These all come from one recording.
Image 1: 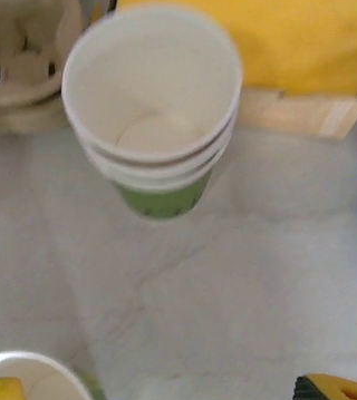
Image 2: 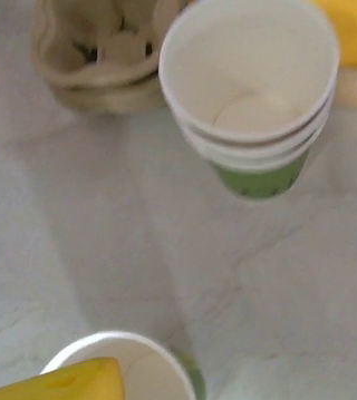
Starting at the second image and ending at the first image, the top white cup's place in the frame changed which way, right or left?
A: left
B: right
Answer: A: left
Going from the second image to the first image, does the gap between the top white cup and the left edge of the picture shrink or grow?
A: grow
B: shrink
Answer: B: shrink
